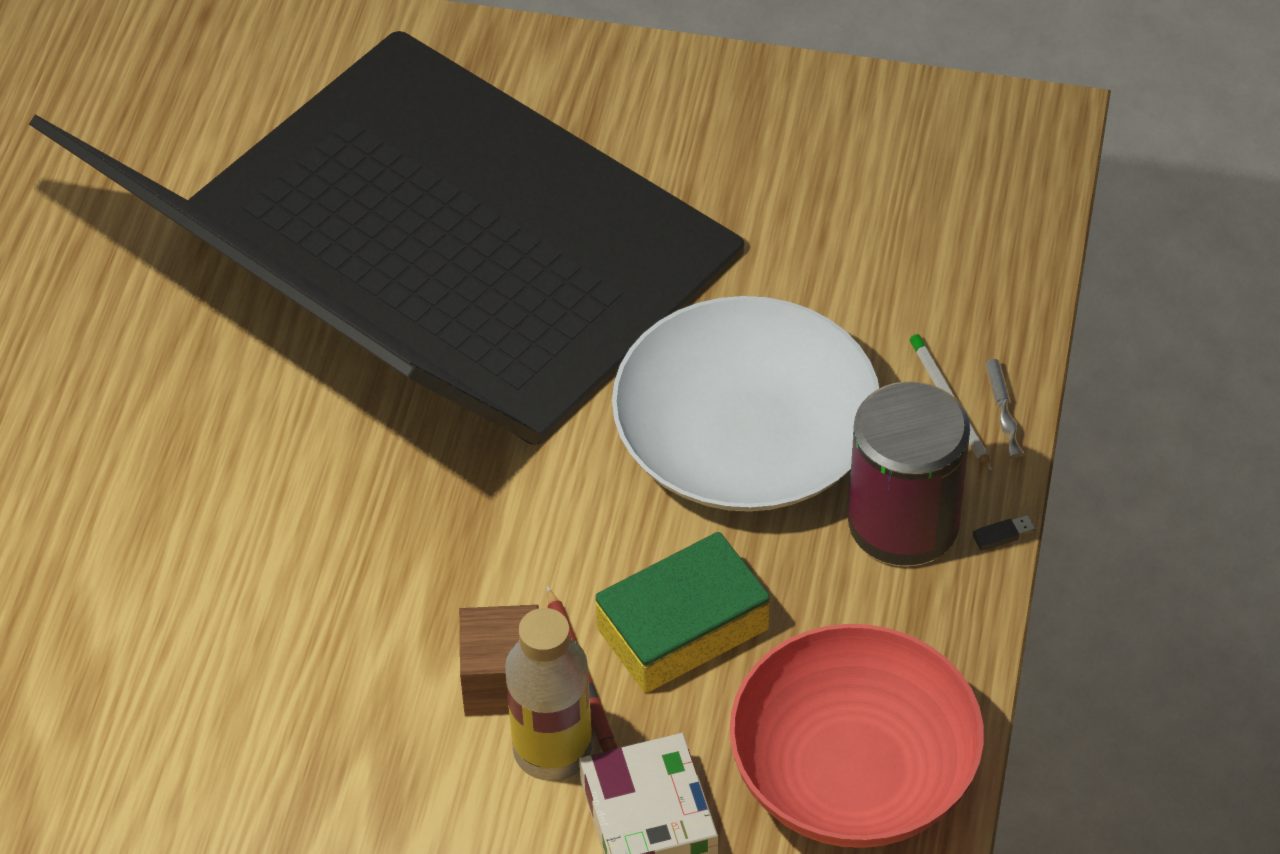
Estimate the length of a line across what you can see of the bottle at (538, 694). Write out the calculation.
Actual size ≈ 4.9 cm
Edges: (508, 697), (588, 691)
Apparent size = sqrt((588 - 508)^2 + (697 - 691)^2) = 80 px
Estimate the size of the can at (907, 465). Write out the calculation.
Actual size ≈ 12.5 cm
Edges: (896, 565), (917, 382)
Apparent size = sqrt((917 - 896)^2 + (565 - 382)^2) = 184 px
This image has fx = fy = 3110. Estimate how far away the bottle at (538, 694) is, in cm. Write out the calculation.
Depth = focal length * actual size / apparent size = 3110 * 4.9 / 80 = 190.5 cm
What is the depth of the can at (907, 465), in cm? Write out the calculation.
Depth = focal length * actual size / apparent size = 3110 * 12.5 / 184 = 211.3 cm
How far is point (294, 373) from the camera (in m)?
2.152
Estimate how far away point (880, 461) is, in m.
1.963
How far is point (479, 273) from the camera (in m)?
2.188
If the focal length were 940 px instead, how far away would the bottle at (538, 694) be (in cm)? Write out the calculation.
Depth = focal length * actual size / apparent size = 940 * 4.9 / 80 = 57.6 cm
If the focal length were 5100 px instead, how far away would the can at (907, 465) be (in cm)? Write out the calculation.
Depth = focal length * actual size / apparent size = 5100 * 12.5 / 184 = 346.5 cm
